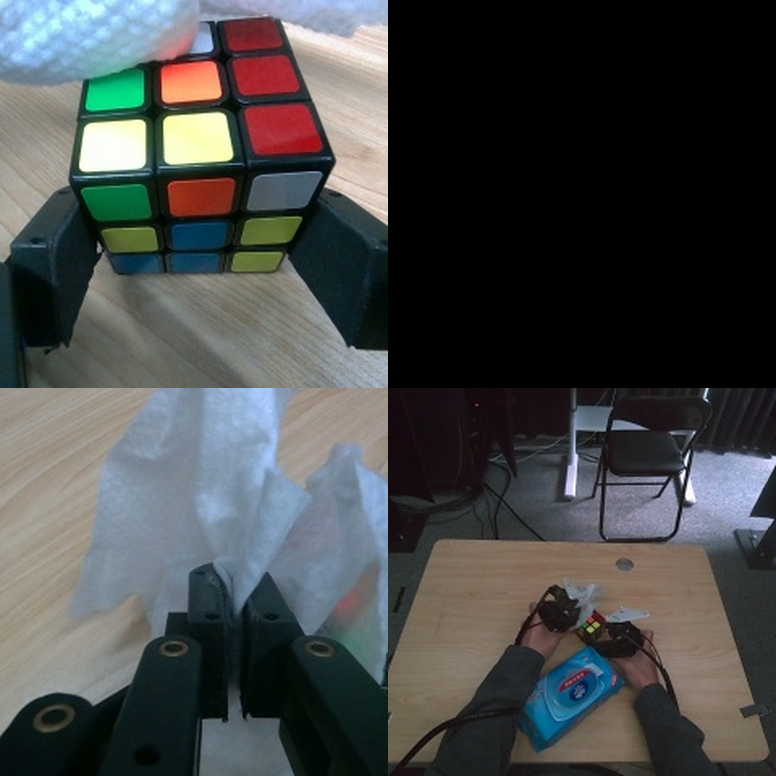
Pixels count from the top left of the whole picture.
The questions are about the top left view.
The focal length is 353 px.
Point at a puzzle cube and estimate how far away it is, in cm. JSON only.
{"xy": [197, 146], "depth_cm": 7.1}
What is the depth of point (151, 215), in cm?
7.9
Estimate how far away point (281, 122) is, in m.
0.072
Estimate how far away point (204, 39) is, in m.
0.088
